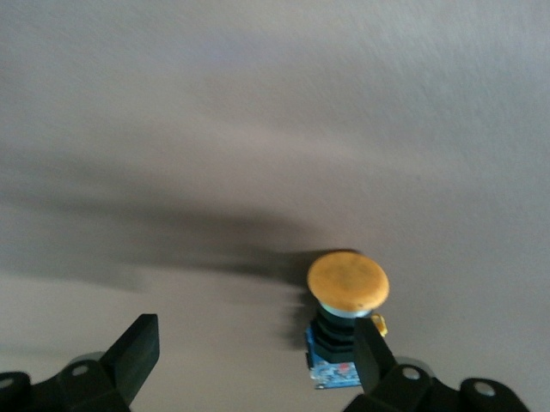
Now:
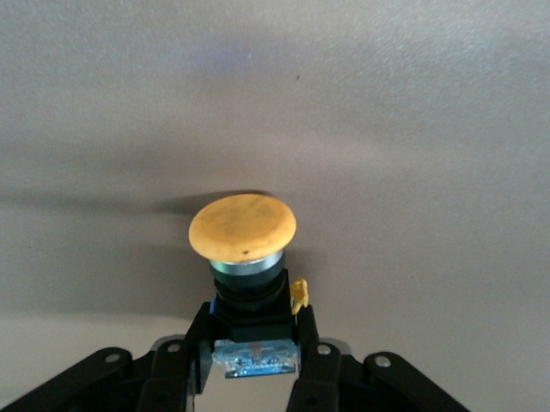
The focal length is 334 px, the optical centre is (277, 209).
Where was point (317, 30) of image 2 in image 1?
[442, 153]
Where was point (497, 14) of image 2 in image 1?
out of view
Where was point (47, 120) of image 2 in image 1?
[230, 195]
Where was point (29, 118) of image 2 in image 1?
[217, 193]
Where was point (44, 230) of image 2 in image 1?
[198, 270]
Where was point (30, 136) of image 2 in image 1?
[213, 205]
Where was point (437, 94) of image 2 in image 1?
[512, 198]
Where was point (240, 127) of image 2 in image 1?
[370, 210]
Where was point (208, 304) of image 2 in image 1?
[312, 332]
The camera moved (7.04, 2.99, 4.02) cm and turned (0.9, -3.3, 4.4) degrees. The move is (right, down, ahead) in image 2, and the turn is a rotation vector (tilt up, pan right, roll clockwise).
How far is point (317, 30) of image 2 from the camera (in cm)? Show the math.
In image 1: (442, 153)
Lens distortion: small
Corrected for the turn = (442, 153) rotated by (-0.9, 3.3, -4.4) degrees = (461, 143)
Parallax in x = 461 − 317 = 144 px
Pixels from centre = 461 − 277 = 184 px
Depth = (focal length × move right − pixels from centre × move ahead) ÷ parallax = (334 × 7.04 − 184 × 4.02) ÷ 144 = (2351.36 − 739.68) ÷ 144 = 1611.68 ÷ 144 = 11.2 cm
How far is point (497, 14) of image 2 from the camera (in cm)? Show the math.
In image 1: out of view, so can't triangulate
Depth by eye ≈ 11.1 cm
